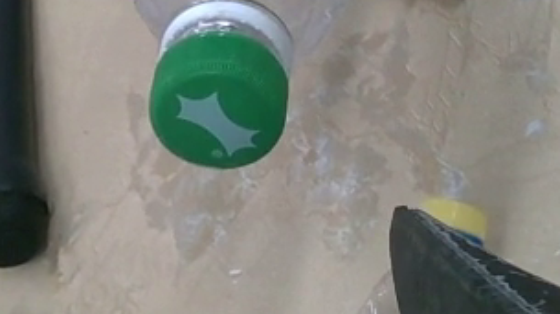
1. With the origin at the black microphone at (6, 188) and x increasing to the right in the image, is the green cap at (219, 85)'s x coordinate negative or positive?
positive
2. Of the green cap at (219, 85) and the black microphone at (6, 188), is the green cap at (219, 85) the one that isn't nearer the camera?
no
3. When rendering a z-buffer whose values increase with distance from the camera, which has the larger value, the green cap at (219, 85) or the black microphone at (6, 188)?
the black microphone
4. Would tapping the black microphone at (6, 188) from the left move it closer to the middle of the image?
yes
